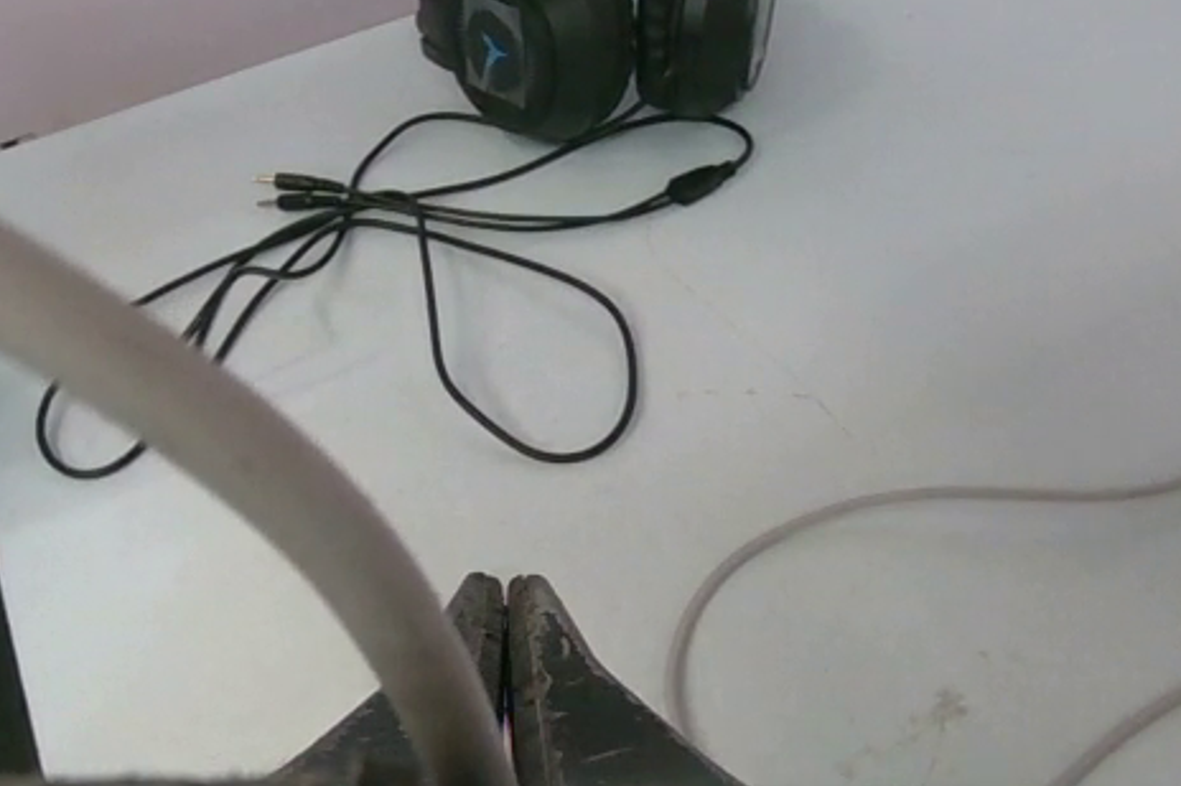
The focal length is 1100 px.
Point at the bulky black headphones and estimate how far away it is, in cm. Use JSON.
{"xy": [540, 34], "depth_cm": 48.1}
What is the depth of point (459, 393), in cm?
43.6
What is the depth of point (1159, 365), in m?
0.426
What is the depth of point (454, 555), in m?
0.399
